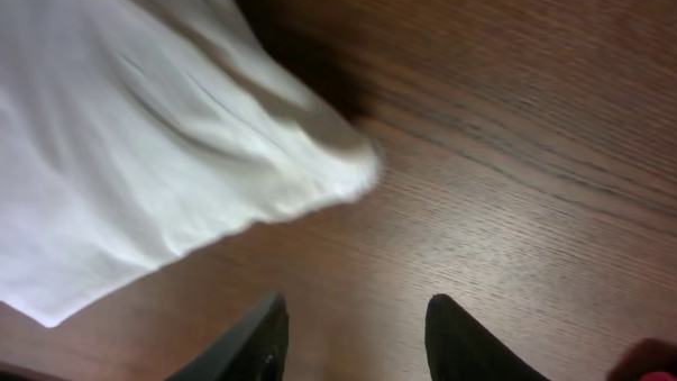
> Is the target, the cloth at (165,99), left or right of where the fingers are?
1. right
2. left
2
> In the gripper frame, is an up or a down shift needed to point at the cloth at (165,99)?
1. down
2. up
2
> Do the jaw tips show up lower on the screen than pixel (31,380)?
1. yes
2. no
2
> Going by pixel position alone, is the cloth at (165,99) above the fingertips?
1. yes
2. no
1
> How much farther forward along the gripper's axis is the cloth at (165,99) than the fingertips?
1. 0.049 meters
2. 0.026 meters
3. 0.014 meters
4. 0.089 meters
4
